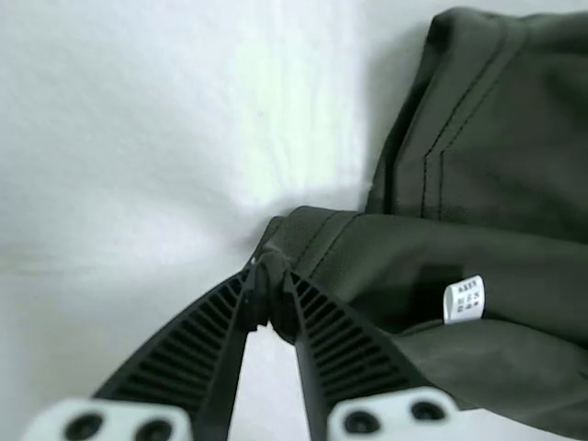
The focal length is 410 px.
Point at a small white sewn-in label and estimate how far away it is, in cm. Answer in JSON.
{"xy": [464, 299], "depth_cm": 14.7}
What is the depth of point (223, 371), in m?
0.09
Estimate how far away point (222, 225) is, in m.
0.15
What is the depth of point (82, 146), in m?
0.14
